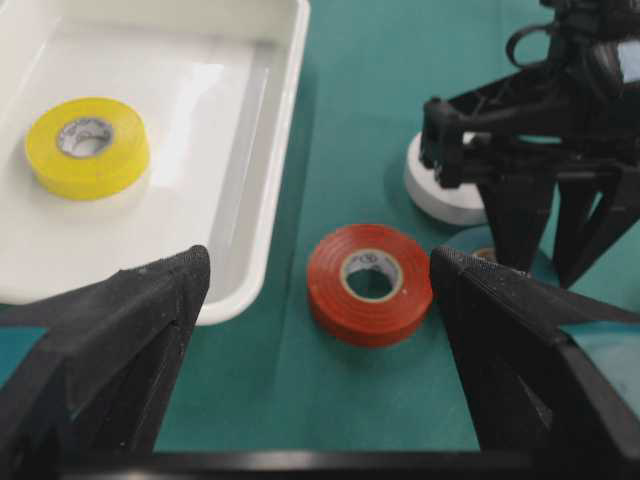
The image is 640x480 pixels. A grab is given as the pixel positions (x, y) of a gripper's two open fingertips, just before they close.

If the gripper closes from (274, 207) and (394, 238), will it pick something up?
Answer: No

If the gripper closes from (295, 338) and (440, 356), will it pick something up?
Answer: No

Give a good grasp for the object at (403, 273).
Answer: [[293, 293], [432, 281]]

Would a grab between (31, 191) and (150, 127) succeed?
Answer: Yes

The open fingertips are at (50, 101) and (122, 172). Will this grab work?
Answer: No

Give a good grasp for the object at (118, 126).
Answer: [[20, 172], [157, 137]]

